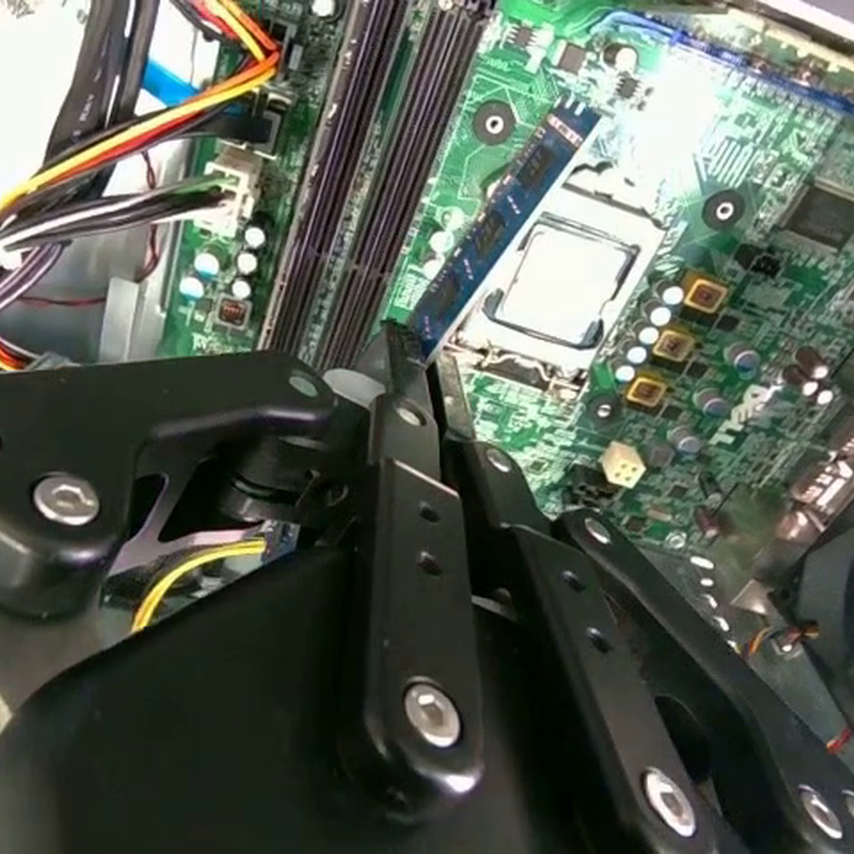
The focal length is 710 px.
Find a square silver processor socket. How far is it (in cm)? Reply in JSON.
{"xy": [563, 274], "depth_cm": 21.8}
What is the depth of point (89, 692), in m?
0.062
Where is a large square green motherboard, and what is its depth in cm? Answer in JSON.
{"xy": [749, 161], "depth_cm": 20.3}
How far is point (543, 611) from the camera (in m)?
0.085
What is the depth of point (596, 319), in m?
0.227
